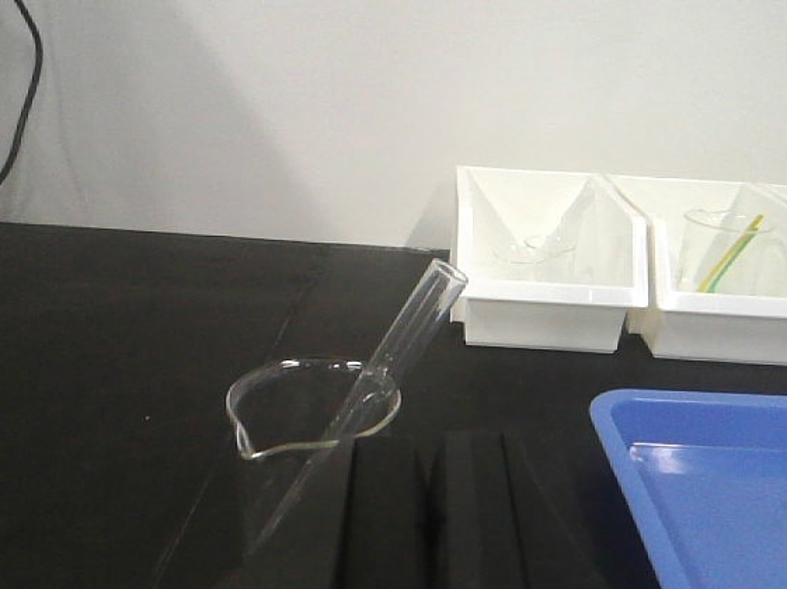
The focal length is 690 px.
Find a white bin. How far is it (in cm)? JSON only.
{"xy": [550, 244], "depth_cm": 74.7}
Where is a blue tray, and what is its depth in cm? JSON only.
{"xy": [759, 494], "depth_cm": 41.7}
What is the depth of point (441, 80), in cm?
75.8
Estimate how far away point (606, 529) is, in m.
0.383
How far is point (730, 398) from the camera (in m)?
0.458
